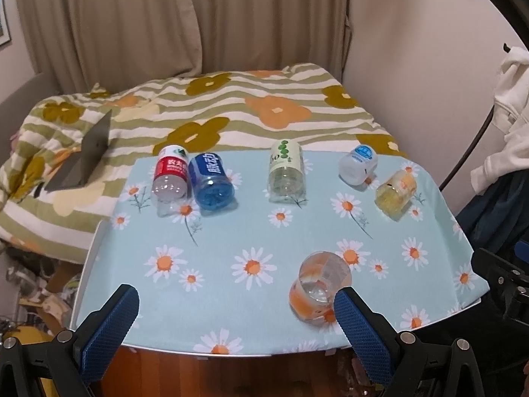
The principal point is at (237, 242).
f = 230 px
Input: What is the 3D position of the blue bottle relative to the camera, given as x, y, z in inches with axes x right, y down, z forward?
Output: (-1.5, -2.0, 14.0)
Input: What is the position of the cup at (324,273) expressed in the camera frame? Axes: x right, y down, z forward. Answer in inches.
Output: (4.4, 2.6, 10.9)
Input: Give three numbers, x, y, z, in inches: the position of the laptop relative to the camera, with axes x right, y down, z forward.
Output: (-26.1, -7.7, 30.1)
